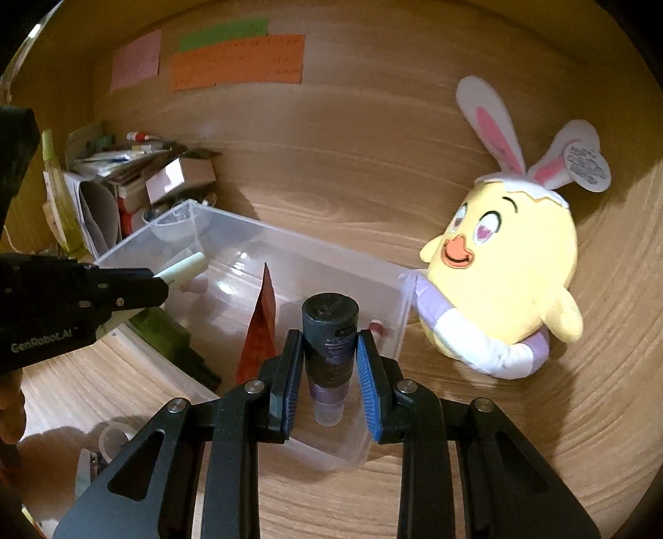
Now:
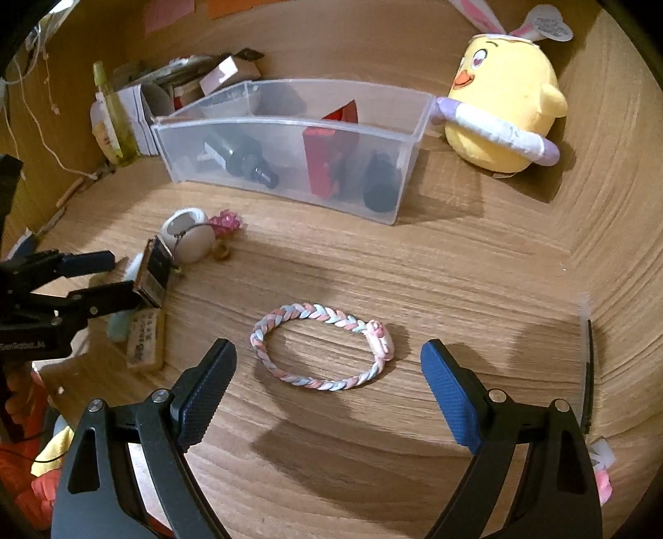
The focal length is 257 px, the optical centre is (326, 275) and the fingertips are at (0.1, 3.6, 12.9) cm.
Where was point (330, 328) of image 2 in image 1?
out of view
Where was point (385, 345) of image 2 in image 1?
out of view
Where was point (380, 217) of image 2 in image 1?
[315, 461]
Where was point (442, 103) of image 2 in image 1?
[423, 296]
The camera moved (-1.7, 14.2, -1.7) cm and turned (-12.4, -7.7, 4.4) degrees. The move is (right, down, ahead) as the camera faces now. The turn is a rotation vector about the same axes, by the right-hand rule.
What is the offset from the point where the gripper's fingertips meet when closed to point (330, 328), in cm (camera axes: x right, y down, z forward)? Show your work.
In image 1: out of view, so can't triangulate
Depth ≈ 13.8 cm
Right of the camera = (x − centre x) × depth / focal length = (330 − 326) × 13.8 / 257 = 0.2 cm
Down from the camera = (y − centre y) × depth / focal length = (328 − 275) × 13.8 / 257 = 2.8 cm
From the fingertips = (right, down, depth) − fingertips = (0.2, 2.8, 13.8) − (0.1, 3.6, 12.9) = (0.1, -0.8, 0.9) cm
Would the fingertips close on that exact spot? maybe
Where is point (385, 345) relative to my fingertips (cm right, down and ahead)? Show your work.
In image 1: out of view, so can't triangulate
Depth ≈ 11.8 cm
Right of the camera ≈ 2.9 cm
Down from the camera ≈ 3.4 cm
From the fingertips = (right, down, depth) − fingertips = (2.9, 3.4, 11.8) − (0.1, 3.6, 12.9) = (2.8, -0.2, -1.1) cm
Would the fingertips close on that exact spot? maybe
